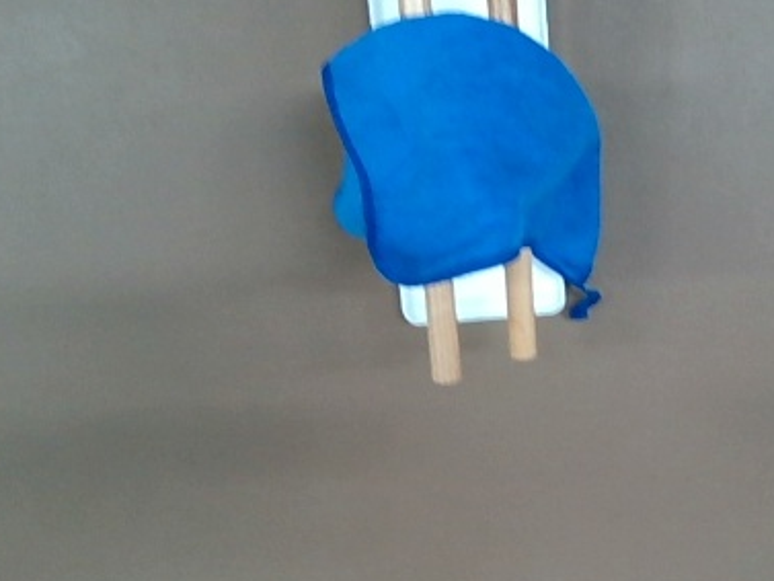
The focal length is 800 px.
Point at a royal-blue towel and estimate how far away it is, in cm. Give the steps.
Pixel: (469, 132)
Edge pixels: (460, 15), (460, 274)
Size in the image = 274 - 15 = 259 px
Real size ≈ 11.1 cm
Depth = focal length · real size / size in the image = 800 · 11.1 / 259 = 34.3 cm
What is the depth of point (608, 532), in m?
0.563
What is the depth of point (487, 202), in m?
0.348
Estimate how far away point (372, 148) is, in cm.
34.3
